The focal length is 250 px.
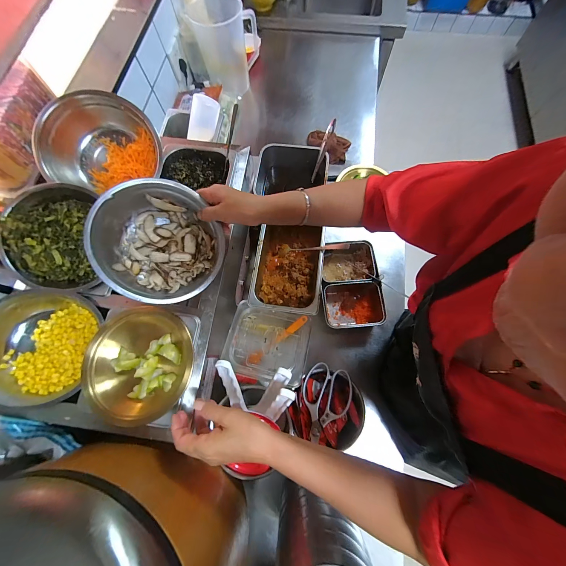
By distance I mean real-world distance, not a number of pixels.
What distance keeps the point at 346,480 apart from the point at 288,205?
1.248 feet

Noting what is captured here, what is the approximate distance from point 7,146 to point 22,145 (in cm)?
2.8

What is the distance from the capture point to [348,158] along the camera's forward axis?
826mm

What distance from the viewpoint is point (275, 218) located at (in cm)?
40.0

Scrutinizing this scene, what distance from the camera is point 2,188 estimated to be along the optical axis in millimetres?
504

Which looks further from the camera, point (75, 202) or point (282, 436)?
point (75, 202)

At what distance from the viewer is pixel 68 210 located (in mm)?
431

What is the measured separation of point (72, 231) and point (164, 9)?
2.654 ft

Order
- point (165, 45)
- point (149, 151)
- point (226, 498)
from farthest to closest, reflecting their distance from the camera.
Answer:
point (165, 45), point (149, 151), point (226, 498)

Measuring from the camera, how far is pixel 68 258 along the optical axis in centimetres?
42.7

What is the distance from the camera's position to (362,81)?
949 millimetres

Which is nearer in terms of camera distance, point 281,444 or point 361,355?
point 281,444

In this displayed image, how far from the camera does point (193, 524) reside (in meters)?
0.354

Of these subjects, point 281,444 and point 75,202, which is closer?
point 281,444

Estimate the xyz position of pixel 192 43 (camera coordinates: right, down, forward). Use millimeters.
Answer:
(-302, -803, 827)

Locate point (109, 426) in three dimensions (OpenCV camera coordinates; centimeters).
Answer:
(-26.0, 21.6, 37.1)

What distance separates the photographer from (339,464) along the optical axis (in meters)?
0.317

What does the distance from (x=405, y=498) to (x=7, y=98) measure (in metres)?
0.932

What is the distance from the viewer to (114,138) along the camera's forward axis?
0.523 m

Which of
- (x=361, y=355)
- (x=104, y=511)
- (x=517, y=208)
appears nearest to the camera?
(x=517, y=208)

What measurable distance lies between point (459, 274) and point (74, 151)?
2.242 ft

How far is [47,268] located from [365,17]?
4.553 ft

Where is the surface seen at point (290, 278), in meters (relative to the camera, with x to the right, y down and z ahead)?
(0.020, -0.010, 0.625)
